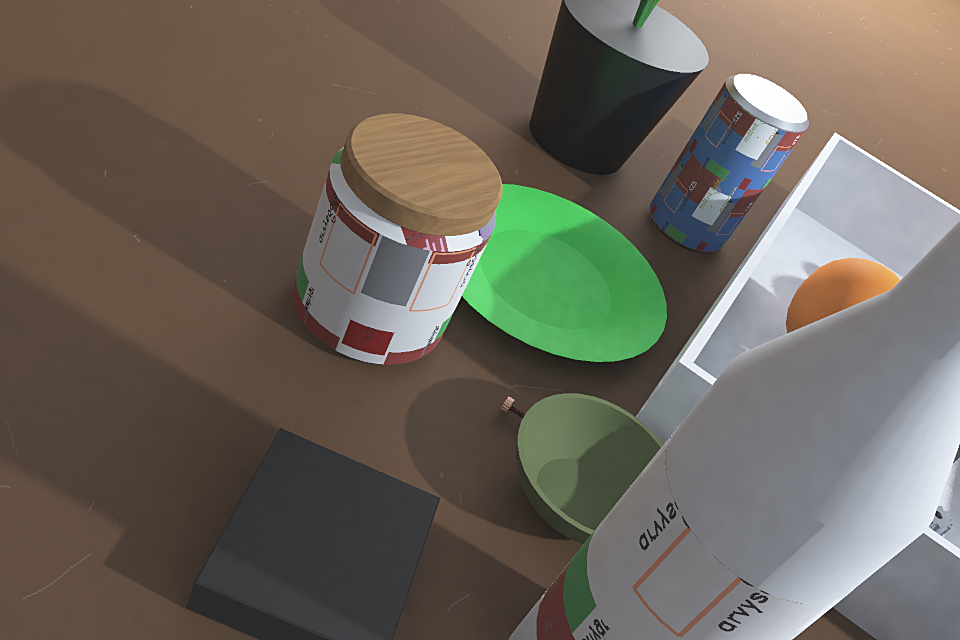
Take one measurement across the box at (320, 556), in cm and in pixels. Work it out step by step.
Actual size ≈ 8.0 cm
Edges: (231, 517), (407, 594)
Size in pixels = √((407 - 231)² + (594 - 517)²) = 192 px
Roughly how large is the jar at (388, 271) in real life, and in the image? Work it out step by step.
Actual size ≈ 13.1 cm
Edges: (361, 359), (436, 122)
Size in pixels = √((436 - 361)² + (359 - 122)²) = 249 px
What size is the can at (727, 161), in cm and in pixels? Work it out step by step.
Actual size ≈ 13.2 cm
Edges: (674, 242), (778, 86)
Size in pixels = √((778 - 674)² + (242 - 86)²) = 187 px
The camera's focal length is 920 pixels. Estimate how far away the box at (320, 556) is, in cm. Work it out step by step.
Distance = focal length · actual size / size in pixels = 920 · 8.0 / 192 = 38.3 cm
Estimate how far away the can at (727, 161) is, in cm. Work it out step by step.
Distance = focal length · actual size / size in pixels = 920 · 13.2 / 187 = 64.9 cm
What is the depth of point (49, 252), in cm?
47.5
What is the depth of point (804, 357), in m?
0.269
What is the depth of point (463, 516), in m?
0.453
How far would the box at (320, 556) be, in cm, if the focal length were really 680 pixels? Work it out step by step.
Distance = focal length · actual size / size in pixels = 680 · 8.0 / 192 = 28.3 cm
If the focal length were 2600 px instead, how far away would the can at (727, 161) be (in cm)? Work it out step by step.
Distance = focal length · actual size / size in pixels = 2600 · 13.2 / 187 = 183.5 cm
